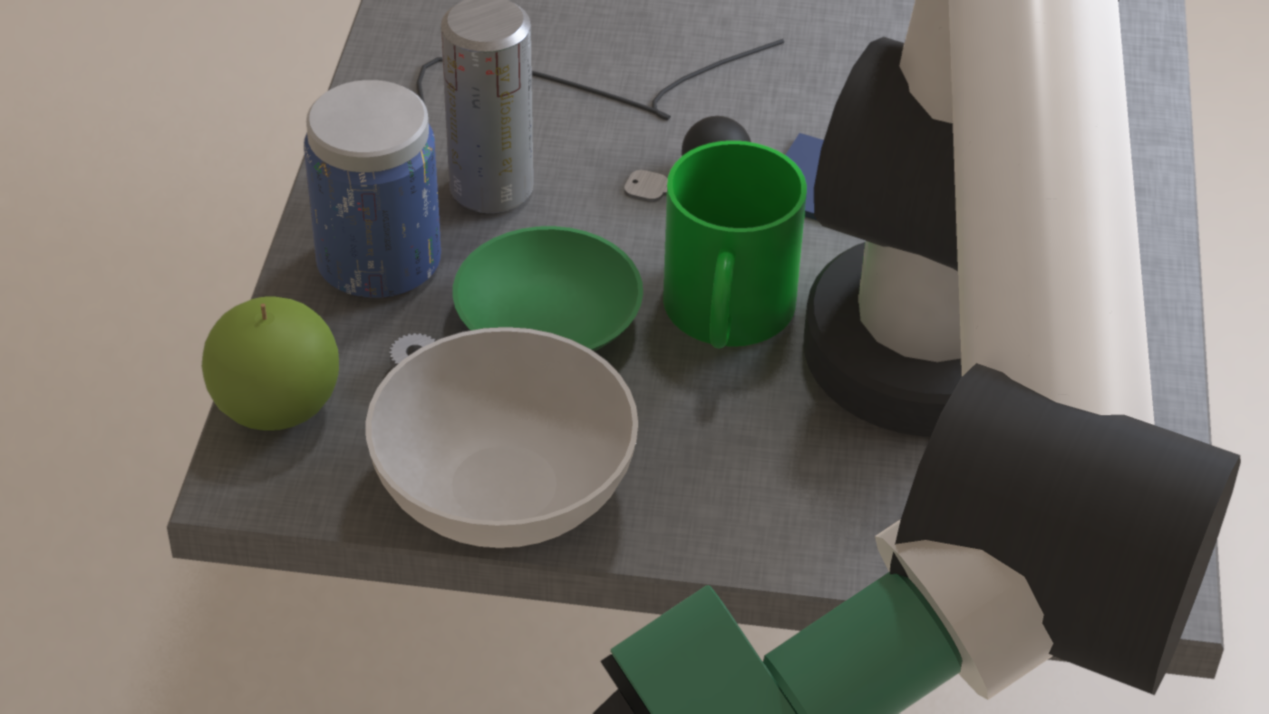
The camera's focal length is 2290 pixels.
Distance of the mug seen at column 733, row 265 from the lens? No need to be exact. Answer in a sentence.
Looking through the camera, the mug seen at column 733, row 265 is about 4 feet away.
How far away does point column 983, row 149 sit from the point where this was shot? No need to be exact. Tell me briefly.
The scene depth at point column 983, row 149 is 3 feet.
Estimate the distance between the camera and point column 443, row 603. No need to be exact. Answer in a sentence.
The camera is separated from point column 443, row 603 by 7 feet.
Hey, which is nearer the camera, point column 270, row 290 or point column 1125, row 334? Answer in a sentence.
Checking point column 270, row 290 against point column 1125, row 334, the one with less depth is point column 1125, row 334.
